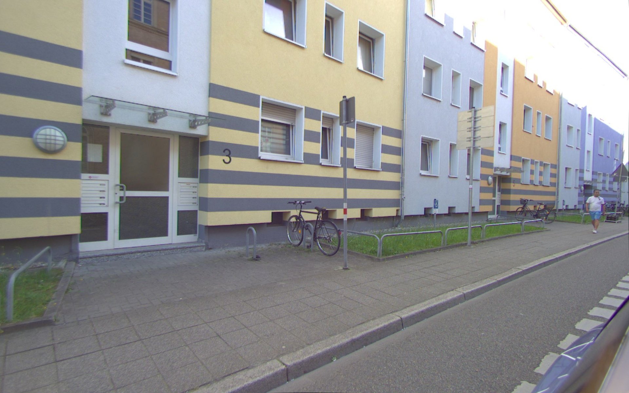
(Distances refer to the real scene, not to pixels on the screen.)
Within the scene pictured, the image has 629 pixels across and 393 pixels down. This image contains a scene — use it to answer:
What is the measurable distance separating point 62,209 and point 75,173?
0.55 meters

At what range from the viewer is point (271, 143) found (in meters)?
8.01

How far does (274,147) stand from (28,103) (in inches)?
183

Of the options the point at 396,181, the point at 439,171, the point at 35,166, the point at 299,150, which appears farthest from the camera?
the point at 439,171

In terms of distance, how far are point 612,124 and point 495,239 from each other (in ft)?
89.8

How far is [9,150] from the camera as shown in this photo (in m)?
4.59

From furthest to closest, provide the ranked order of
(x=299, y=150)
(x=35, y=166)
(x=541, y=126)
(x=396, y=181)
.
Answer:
(x=541, y=126) → (x=396, y=181) → (x=299, y=150) → (x=35, y=166)

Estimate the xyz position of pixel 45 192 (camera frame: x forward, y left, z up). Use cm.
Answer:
(486, 396, 1)

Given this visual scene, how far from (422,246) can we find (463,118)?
3.74 meters

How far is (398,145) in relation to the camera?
10762 mm

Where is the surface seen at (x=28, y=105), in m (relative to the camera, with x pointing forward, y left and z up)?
(4.72, 4.09, 1.22)

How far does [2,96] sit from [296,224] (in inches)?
209

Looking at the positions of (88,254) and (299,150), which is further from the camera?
(299,150)

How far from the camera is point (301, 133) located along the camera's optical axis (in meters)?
8.12

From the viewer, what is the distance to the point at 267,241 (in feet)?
24.9

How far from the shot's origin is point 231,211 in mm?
6865

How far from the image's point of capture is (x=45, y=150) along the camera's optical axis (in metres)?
4.84

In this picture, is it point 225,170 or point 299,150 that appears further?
point 299,150

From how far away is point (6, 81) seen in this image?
453 cm

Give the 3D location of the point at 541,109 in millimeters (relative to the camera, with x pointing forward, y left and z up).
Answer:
(18818, -13365, 4622)

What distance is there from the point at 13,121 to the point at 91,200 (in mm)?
1550

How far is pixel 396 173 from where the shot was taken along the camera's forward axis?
10.8 m
